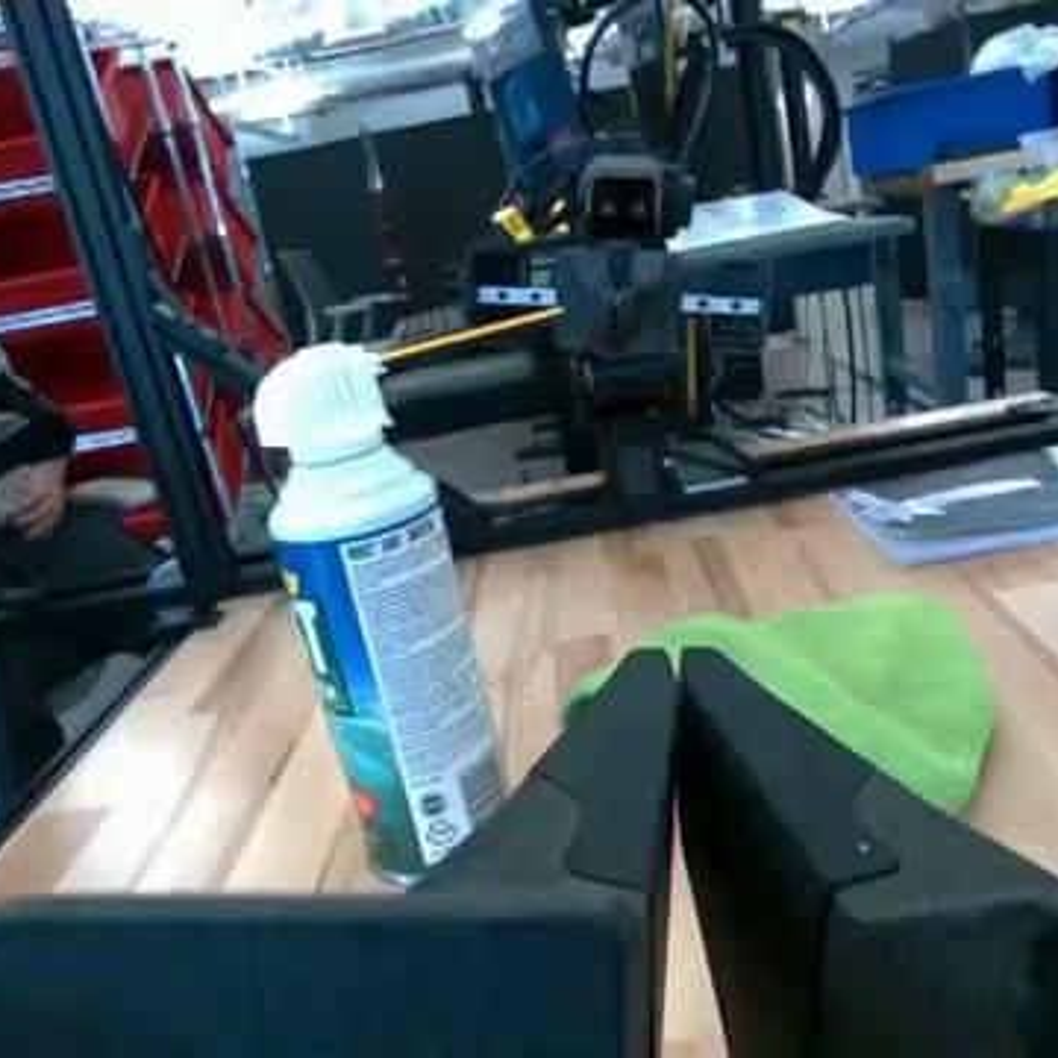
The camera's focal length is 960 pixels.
[INFO] width across the white cap at (321, 415): 4.5cm
[INFO] the white cap at (321, 415) distance from viewpoint: 35.3cm
[INFO] camera depth of the microfiber cloth: 42.0cm
